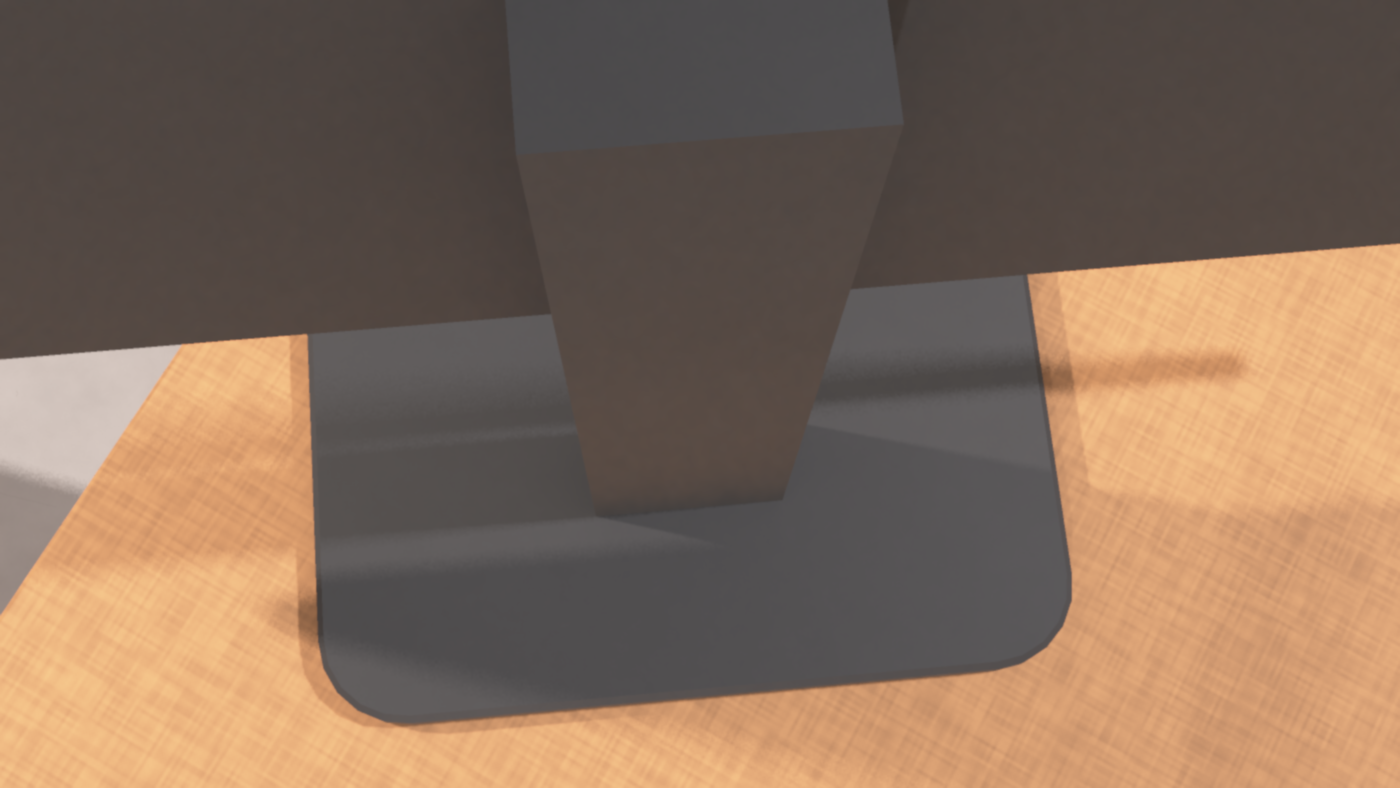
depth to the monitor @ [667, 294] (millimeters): 307
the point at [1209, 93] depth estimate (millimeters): 309
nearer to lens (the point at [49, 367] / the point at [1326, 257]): point at [1326, 257]
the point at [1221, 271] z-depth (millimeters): 535
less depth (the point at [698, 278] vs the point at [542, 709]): point at [698, 278]
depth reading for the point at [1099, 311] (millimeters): 531
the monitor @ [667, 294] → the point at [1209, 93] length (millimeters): 104
